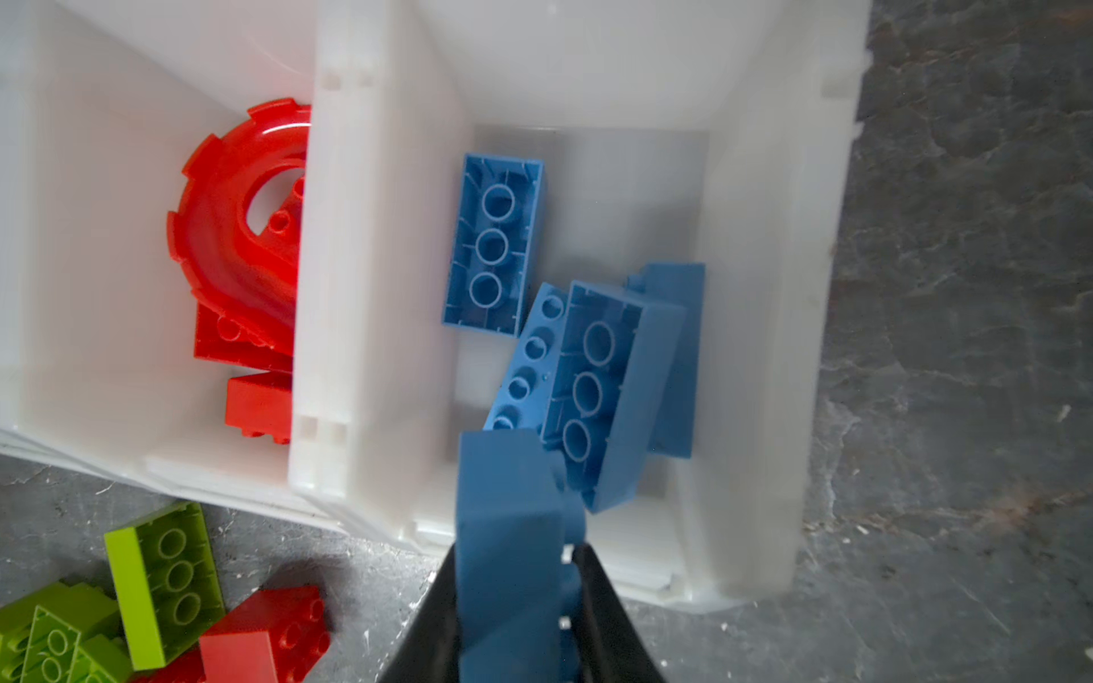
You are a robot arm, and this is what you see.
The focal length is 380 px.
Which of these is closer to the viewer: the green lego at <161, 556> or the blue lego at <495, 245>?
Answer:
The blue lego
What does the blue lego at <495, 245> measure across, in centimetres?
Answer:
3.1 centimetres
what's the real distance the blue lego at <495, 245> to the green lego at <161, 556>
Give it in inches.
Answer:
8.7 inches
